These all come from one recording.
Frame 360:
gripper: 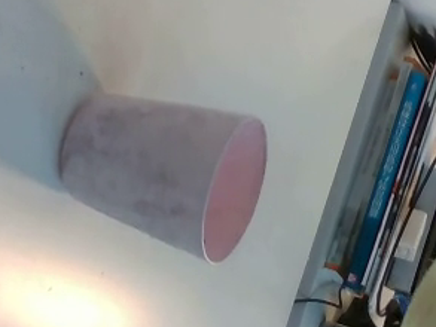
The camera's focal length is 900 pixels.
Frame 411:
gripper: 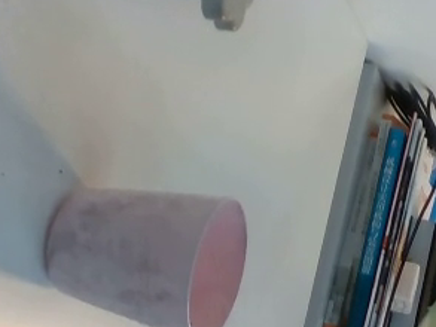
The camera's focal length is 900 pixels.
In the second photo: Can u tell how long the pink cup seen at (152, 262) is approximately 0.108 metres
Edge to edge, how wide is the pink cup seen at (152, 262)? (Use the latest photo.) approximately 0.066 metres
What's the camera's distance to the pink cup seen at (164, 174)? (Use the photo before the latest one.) approximately 0.426 metres
